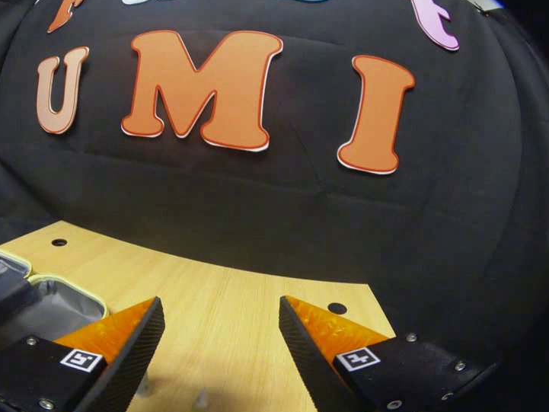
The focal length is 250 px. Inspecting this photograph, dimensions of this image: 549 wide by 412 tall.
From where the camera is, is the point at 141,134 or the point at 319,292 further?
the point at 319,292

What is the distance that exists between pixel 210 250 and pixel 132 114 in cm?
43.3

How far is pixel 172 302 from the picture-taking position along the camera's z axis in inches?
18.35

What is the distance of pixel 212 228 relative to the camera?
0.58m

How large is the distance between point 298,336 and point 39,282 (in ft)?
1.65

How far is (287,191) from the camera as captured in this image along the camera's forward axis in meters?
0.53

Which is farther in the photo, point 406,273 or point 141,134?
point 406,273

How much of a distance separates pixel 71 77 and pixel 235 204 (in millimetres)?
616

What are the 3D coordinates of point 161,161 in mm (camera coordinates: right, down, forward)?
(-256, -116, 504)

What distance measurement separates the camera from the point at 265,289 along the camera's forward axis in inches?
23.54

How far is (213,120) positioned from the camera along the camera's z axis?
1.529ft

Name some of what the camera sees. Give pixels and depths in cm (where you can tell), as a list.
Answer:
- suitcase (18, 296)
- table (231, 338): 41.6 cm

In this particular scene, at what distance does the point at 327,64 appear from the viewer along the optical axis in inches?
16.55

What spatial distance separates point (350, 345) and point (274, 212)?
1.538 ft

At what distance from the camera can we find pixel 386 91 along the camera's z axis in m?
0.44

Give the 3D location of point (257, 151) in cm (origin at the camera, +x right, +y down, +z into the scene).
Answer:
(-3.2, -12.8, 49.4)

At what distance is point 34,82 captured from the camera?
384 millimetres
